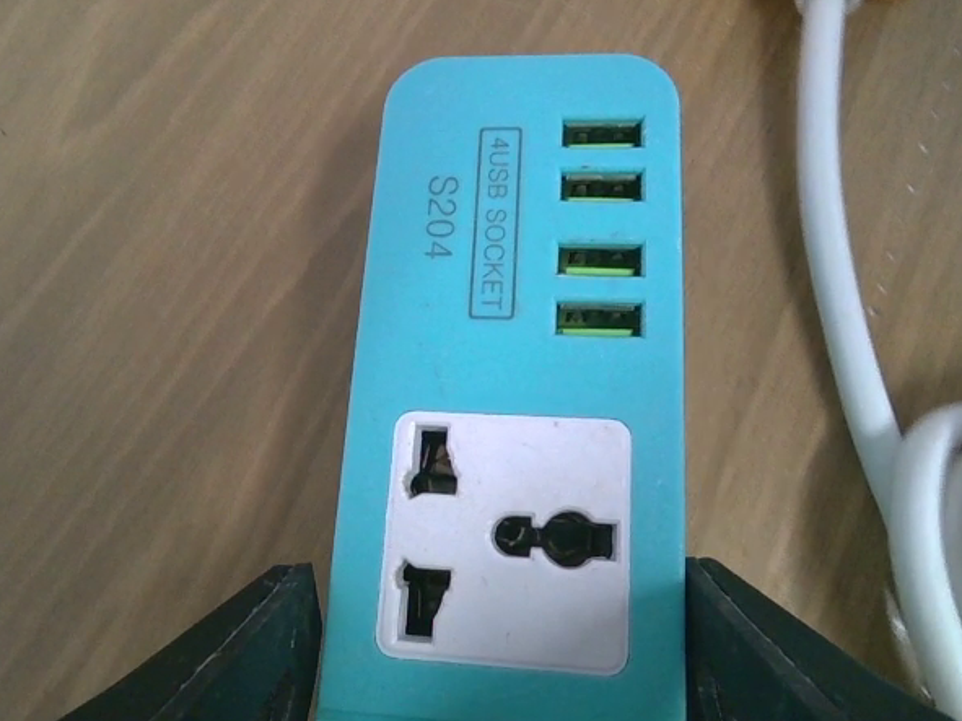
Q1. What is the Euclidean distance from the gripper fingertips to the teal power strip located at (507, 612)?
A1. 1.0 cm

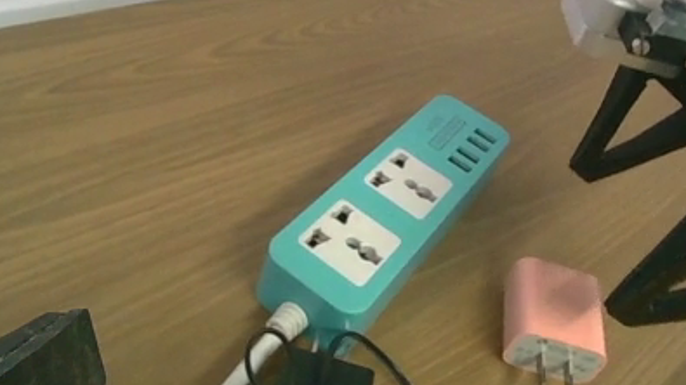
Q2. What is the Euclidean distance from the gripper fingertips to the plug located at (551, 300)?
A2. 22.1 cm

